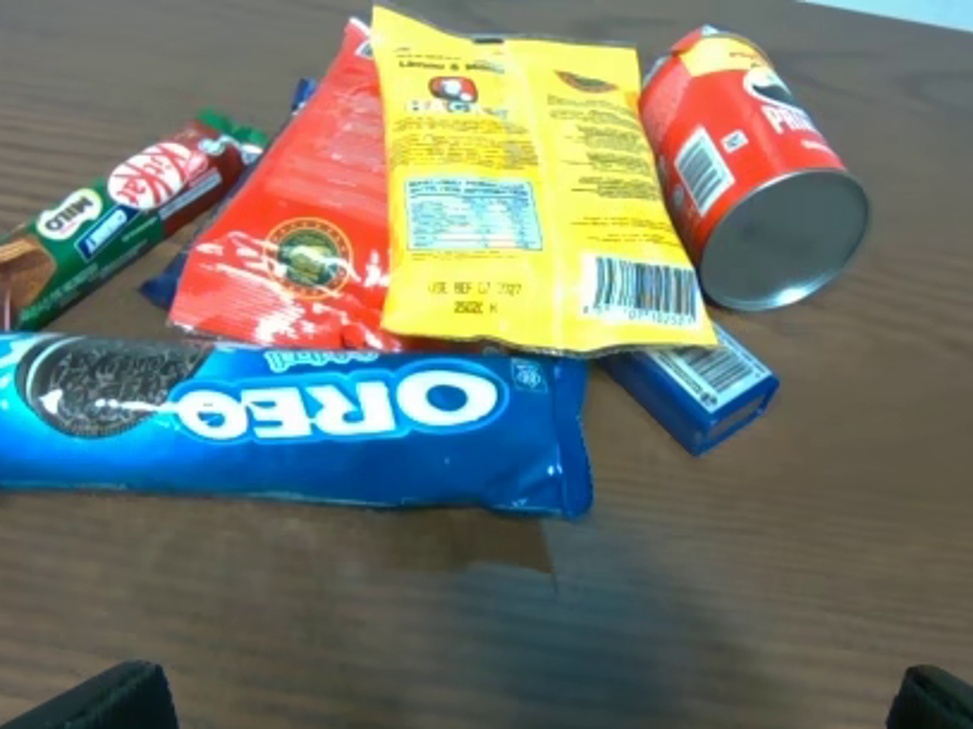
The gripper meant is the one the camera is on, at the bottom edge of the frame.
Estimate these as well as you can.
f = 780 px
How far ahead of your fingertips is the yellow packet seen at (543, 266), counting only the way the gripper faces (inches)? 6.7 in
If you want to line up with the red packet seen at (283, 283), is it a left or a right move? left
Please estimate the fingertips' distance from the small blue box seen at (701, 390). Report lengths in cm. 18.4 cm
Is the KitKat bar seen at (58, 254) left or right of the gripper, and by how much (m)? left: 0.158 m
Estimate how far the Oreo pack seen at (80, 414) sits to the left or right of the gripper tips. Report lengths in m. left: 0.115 m
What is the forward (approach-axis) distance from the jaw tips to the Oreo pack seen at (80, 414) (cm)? 11.2 cm
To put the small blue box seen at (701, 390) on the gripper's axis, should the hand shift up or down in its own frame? down
